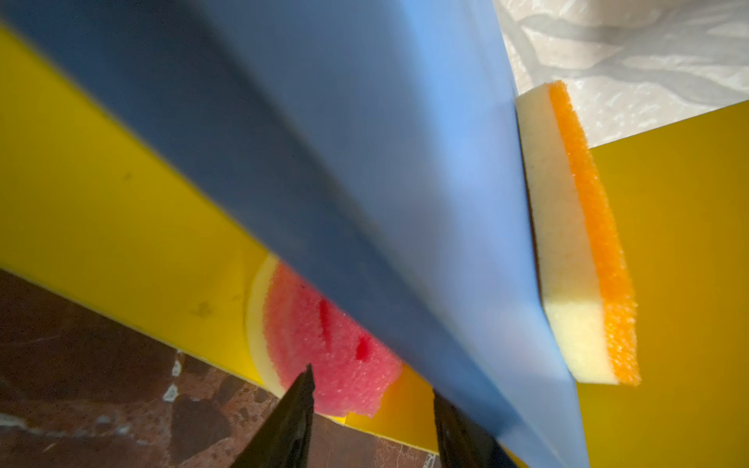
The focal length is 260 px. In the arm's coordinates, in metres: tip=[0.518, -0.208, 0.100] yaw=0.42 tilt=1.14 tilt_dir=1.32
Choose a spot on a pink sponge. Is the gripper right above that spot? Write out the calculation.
Pink sponge: at (313, 334)
Where the gripper would land: (273, 371)
Gap right in the picture ~ 0.007 m
Gap up in the picture ~ 0.016 m
Picture right, in the arm's axes = (cos(yaw), sin(yaw)) = (cos(0.42), sin(0.42)) = (0.913, 0.408)
Picture up, in the arm's axes = (-sin(yaw), cos(yaw)) = (-0.408, 0.913)
Move = gap right * picture right + gap up * picture up = 0.007 * (0.913, 0.408) + 0.016 * (-0.408, 0.913) = (0.000, 0.017) m
Goal = tip + move = (0.518, -0.208) + (0.000, 0.017) = (0.518, -0.191) m
Distance to move = sqrt(0.000**2 + 0.017**2) = 0.017 m
Lined up (within 0.02 m)? 0.017 < 0.02, so yes
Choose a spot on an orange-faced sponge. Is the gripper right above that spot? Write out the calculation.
Orange-faced sponge: at (586, 283)
Where the gripper would land: (273, 371)
Gap right in the picture ~ 0.020 m
Gap up in the picture ~ 0.030 m
Picture right, in the arm's axes = (cos(yaw), sin(yaw)) = (cos(0.42), sin(0.42)) = (0.913, 0.408)
Picture up, in the arm's axes = (-sin(yaw), cos(yaw)) = (-0.408, 0.913)
Move = gap right * picture right + gap up * picture up = 0.020 * (0.913, 0.408) + 0.030 * (-0.408, 0.913) = (0.006, 0.036) m
Goal = tip + move = (0.518, -0.208) + (0.006, 0.036) = (0.524, -0.172) m
Distance to move = sqrt(0.006**2 + 0.036**2) = 0.036 m
Lined up (within 0.02 m)? 0.036 >= 0.02, so no
